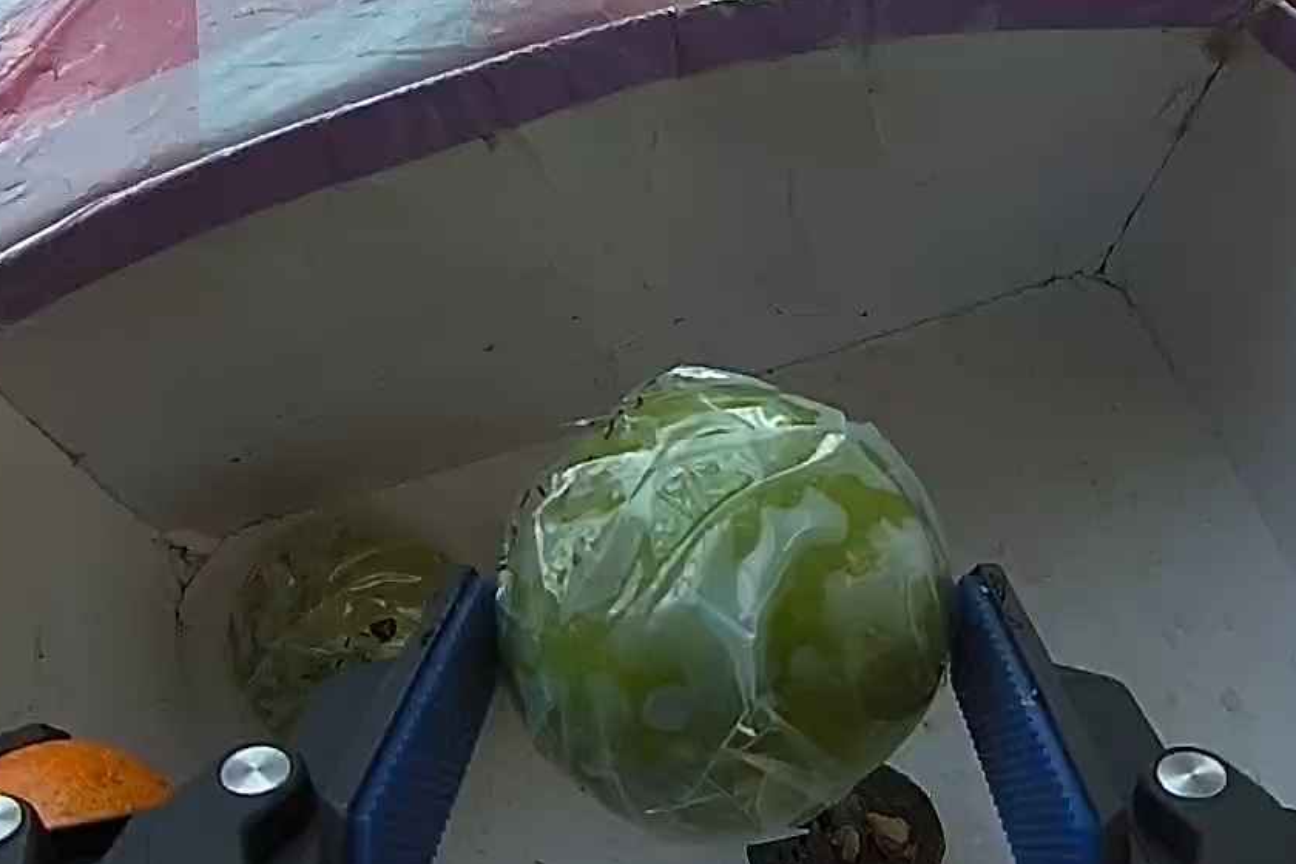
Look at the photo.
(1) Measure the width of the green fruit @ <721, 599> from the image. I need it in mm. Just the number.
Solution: 52
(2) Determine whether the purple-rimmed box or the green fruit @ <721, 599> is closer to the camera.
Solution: green fruit
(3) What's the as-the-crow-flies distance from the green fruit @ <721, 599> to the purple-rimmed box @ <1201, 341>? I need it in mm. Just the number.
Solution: 213
